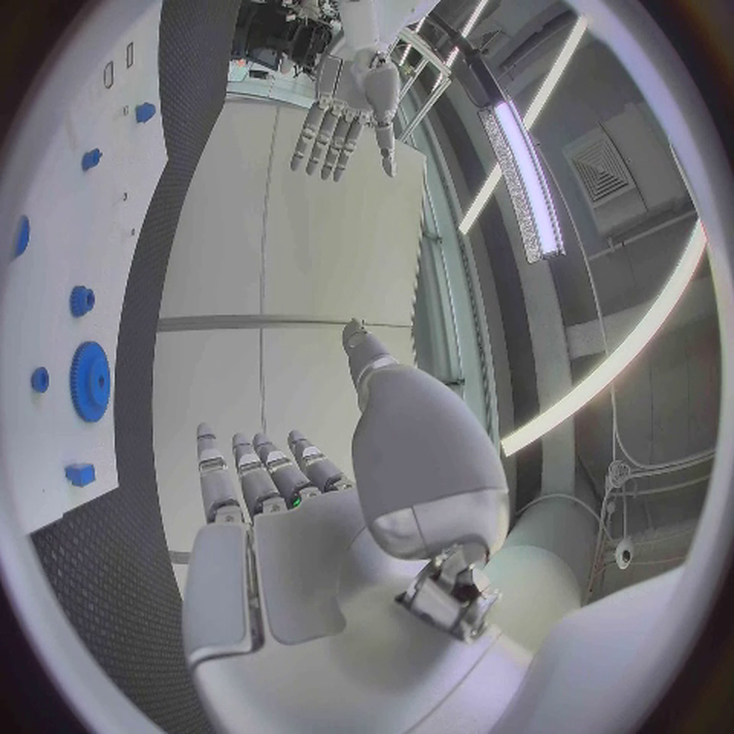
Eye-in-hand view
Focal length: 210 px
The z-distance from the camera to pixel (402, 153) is 101.9 centimetres.
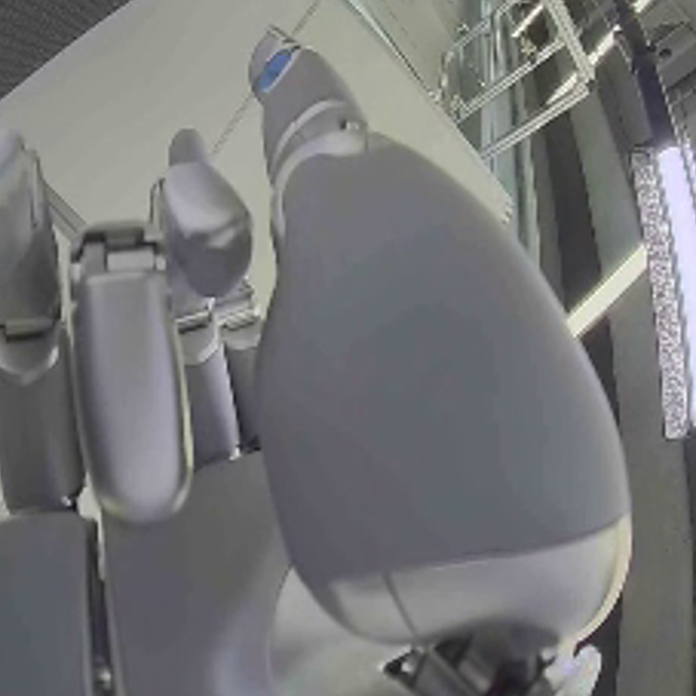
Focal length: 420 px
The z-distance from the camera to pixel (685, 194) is 52.2 centimetres.
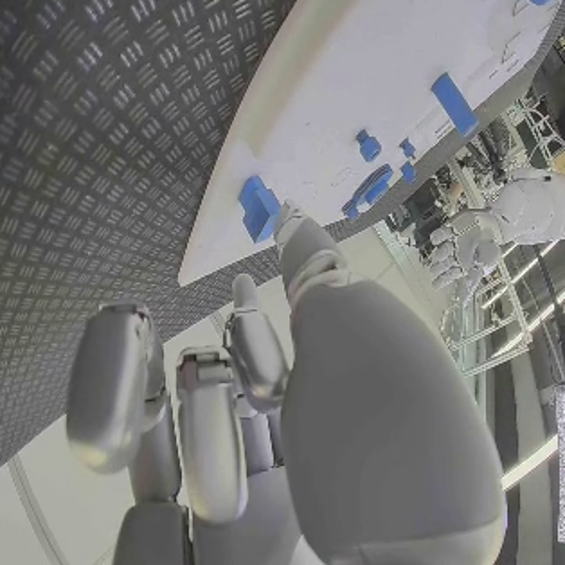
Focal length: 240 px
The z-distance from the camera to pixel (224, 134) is 10.8 centimetres.
